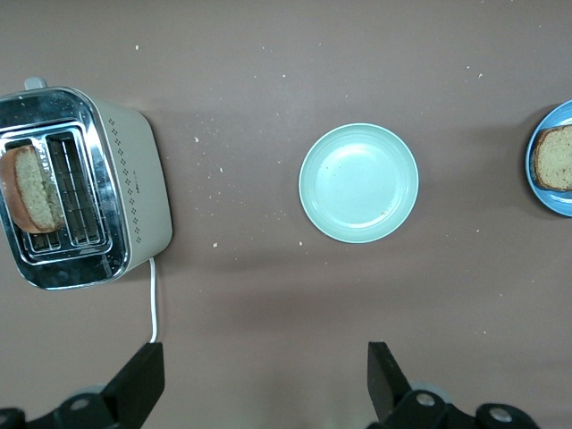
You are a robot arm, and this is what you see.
From the image, the width of the blue plate located at (358,183) is estimated at one hundred ninety-six millimetres.
The 3D distance between the slice located at (30,197) and the toaster located at (94,145) comes to ninety millimetres.
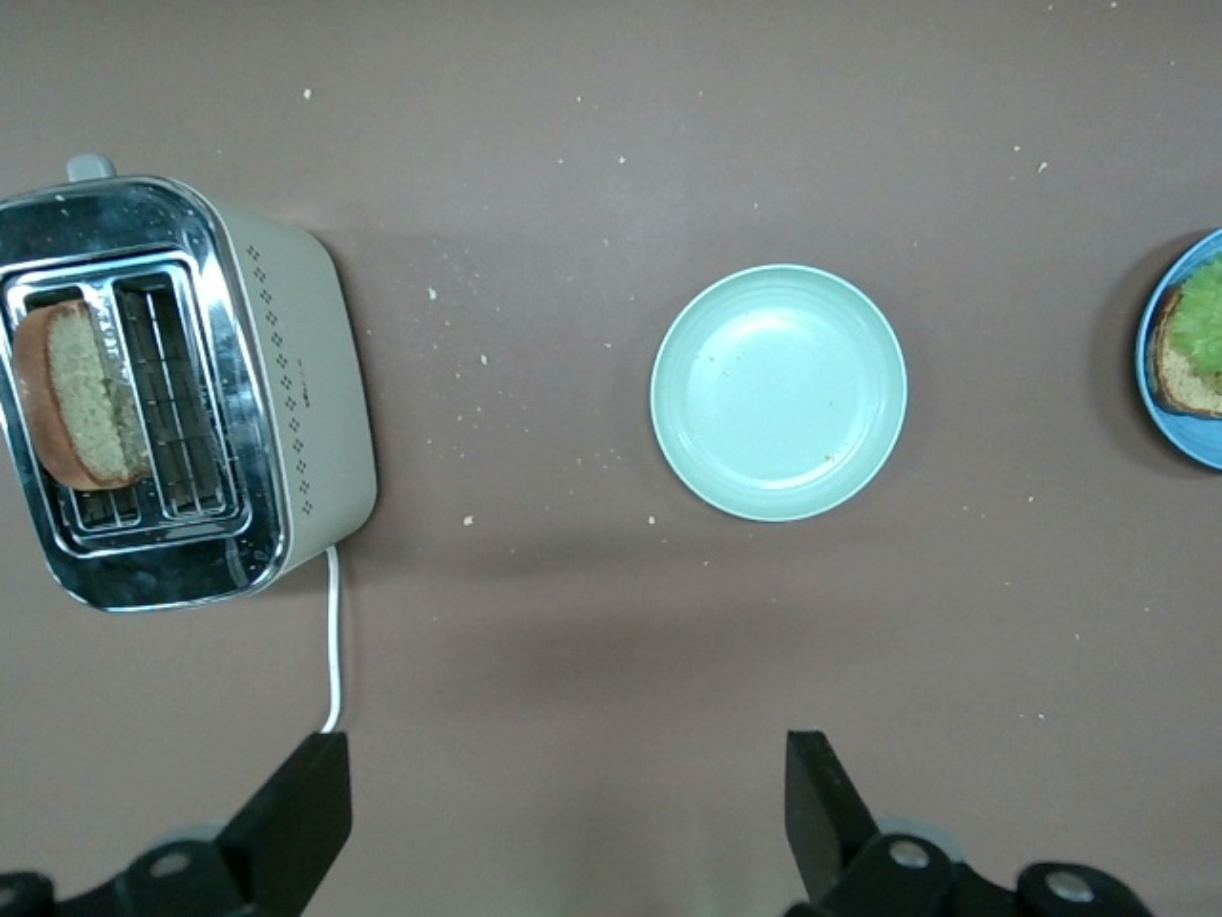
The 3D distance between the blue plate located at (778,392) and the toaster located at (214,300) comes to three hundred ninety-seven millimetres.
